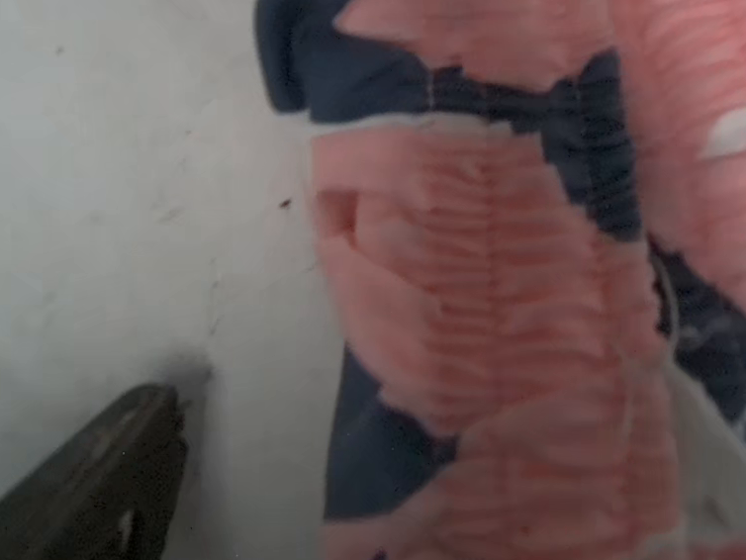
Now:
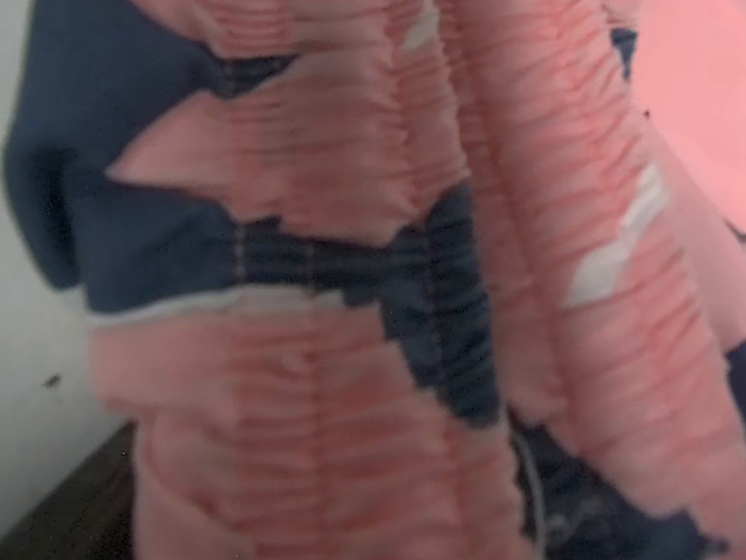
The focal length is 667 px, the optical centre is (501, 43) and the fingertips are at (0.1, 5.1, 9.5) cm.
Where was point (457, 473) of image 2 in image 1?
[603, 274]
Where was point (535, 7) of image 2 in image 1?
out of view
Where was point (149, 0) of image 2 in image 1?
out of view
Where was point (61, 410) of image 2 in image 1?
[291, 225]
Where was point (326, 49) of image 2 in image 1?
out of view
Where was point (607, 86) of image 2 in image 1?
out of view
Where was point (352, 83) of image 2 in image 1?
out of view
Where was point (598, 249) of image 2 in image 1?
[734, 111]
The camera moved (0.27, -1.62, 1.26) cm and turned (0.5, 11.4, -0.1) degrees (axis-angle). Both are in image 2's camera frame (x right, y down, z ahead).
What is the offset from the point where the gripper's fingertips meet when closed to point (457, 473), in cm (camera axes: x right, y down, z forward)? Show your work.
Same point in image 1: (603, 274)
Lens distortion: small
Without the rotation = (603, 274) rotated by (-0.5, -11.4, 0.1) degrees = (469, 278)
Disparity in y = 278 - 473 = -195 px
Pixels from centre = 278 - 43 = 235 px
Depth = (focal length · move down - pixels from centre · move ahead) / disparity = (667 · (-1.62) - 235 · 1.26) / (-195) = (-1080.54 - 296.1) / (-195) = -1376.64 / (-195) = 7.1 cm
Right of the camera ≈ -0.5 cm
Down from the camera ≈ 4.3 cm
From the fingertips = (right, down, depth) - fingertips = (-0.5, 4.3, 7.1) - (0.1, 5.1, 9.5) = (-0.6, -0.8, -2.4) cm
Between the fingers? maybe
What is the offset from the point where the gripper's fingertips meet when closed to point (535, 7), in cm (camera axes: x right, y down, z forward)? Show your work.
Same point in image 1: out of view, so can't triangulate
Depth ≈ 8.9 cm
Right of the camera = (x - centre x) · depth / focal length = (535 - 501) · 8.9 / 667 = 0.5 cm
Down from the camera = (y - centre y) · depth / focal length = (7 - 43) · 8.9 / 667 = -0.5 cm
From the fingertips = (right, down, depth) - fingertips = (0.5, -0.5, 8.9) - (0.1, 5.1, 9.5) = (0.4, -5.6, -0.6) cm
Between the fingers? no
